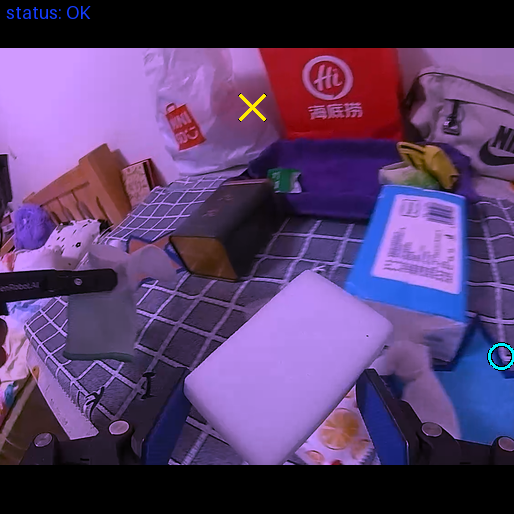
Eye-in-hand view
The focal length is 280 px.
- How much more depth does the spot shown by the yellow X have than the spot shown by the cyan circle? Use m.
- It's 0.361 m farther away.
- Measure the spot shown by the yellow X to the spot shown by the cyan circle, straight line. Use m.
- 0.558 m or so.
